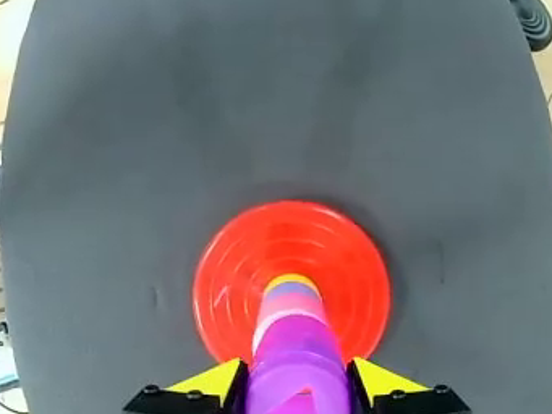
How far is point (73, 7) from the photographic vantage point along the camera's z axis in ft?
1.16

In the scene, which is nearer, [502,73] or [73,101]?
[502,73]

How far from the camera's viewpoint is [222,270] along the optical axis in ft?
0.91

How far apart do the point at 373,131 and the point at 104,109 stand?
0.28 m

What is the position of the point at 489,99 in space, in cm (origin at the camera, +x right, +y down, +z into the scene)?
(22.3, -12.2, 30.2)

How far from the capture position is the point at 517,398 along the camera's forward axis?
0.26 meters

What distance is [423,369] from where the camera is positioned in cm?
27.7

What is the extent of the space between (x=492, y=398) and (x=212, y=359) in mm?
295

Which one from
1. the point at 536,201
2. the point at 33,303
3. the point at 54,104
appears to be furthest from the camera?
the point at 54,104

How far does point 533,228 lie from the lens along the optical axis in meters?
0.28

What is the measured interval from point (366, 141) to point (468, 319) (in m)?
0.20

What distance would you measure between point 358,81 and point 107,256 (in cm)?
29.9

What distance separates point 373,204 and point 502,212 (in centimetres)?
13.8

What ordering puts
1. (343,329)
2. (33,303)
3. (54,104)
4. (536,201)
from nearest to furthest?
(343,329) < (536,201) < (33,303) < (54,104)

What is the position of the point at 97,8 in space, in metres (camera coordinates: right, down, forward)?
(-0.238, -0.264, 0.350)

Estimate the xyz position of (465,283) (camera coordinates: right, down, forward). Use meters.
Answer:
(0.179, 0.071, 0.284)

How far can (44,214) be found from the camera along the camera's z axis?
1.052ft

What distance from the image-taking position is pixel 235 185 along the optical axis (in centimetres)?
30.9

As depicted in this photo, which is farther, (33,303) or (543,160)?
(33,303)

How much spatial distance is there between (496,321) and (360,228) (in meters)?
0.17

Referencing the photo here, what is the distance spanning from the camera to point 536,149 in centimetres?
29.2

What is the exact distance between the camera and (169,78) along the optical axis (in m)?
0.33
